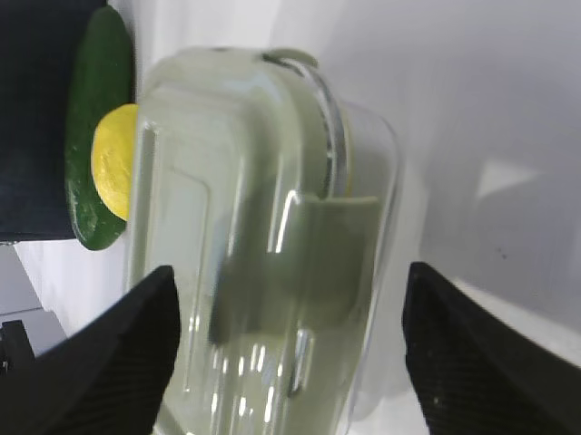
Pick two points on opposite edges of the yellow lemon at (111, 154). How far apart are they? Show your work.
Physical size ≈ 5.5 cm
Endpoints: (107, 207), (116, 109)
Size in the image = √((116 - 107)² + (207 - 109)²) = 98 px
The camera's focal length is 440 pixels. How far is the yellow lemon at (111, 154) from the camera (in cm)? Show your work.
Depth = focal length × physical size / size in the image = 440 × 5.5 / 98 = 24.7 cm
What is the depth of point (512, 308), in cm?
12.1
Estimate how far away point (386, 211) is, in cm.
15.1
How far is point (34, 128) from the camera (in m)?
0.329
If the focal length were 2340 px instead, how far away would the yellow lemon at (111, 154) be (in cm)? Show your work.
Depth = focal length × physical size / size in the image = 2340 × 5.5 / 98 = 131.3 cm
